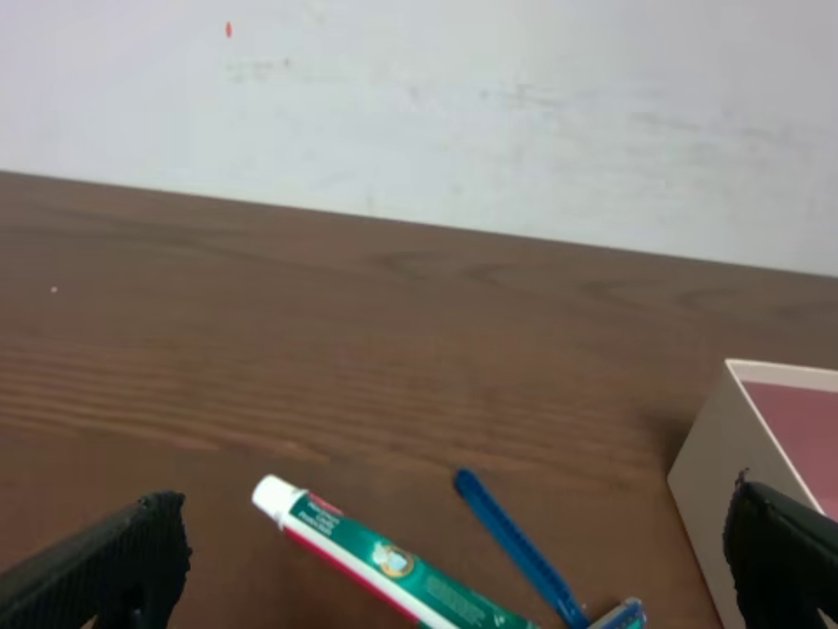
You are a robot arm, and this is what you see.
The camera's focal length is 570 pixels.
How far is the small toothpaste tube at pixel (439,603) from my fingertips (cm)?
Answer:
17.3
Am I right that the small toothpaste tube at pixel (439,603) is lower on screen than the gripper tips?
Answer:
yes
